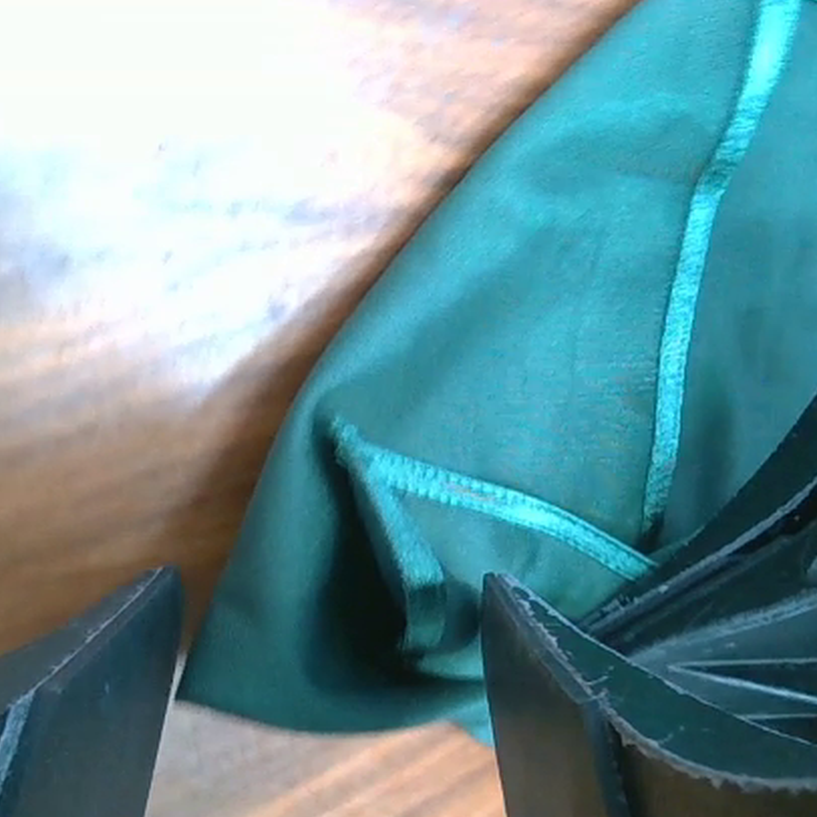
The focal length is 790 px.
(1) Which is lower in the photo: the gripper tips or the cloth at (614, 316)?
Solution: the gripper tips
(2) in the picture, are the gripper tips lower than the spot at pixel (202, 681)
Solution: no
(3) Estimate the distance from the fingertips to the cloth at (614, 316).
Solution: 0.105m
